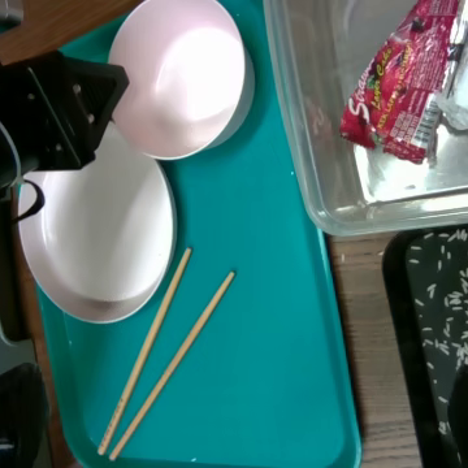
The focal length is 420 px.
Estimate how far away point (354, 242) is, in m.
0.307
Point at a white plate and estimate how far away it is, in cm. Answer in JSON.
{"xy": [98, 239], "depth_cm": 40.8}
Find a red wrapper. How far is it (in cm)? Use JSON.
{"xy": [393, 115], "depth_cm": 26.9}
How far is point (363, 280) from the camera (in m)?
0.306
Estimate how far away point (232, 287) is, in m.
0.353
